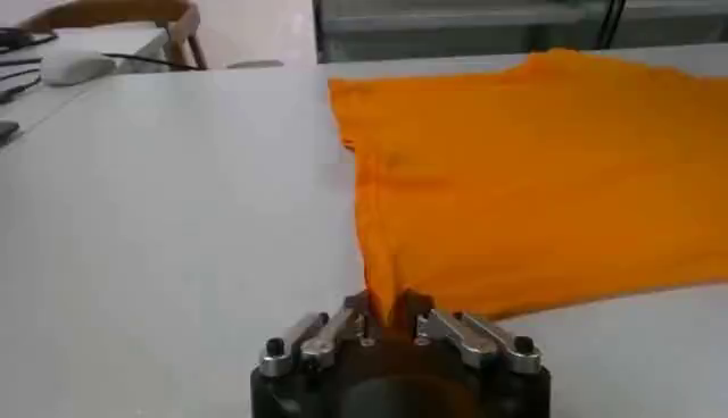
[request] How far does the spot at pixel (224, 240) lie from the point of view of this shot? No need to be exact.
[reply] 28 centimeters
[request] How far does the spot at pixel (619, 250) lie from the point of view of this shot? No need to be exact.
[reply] 26 centimeters
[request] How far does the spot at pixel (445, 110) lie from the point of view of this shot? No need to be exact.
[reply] 46 centimeters
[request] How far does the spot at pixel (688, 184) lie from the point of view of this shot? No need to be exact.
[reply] 33 centimeters
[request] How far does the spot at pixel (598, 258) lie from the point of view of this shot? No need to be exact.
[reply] 26 centimeters
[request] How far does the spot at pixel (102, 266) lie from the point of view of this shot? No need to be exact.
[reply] 26 centimeters
